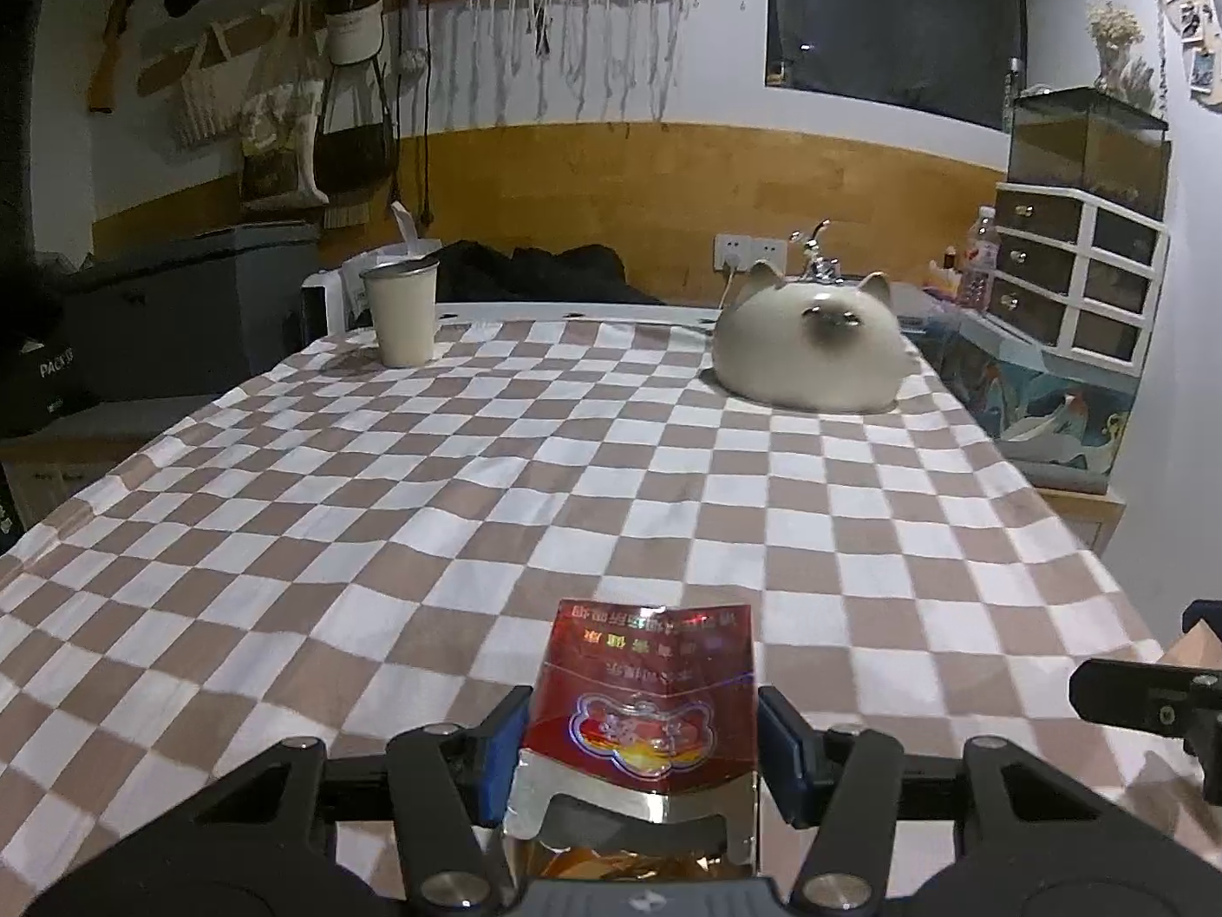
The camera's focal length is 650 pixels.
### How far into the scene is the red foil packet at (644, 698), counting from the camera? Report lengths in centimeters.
Estimated at 14.1 cm.

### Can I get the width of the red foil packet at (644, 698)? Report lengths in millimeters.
It measures about 50 mm.

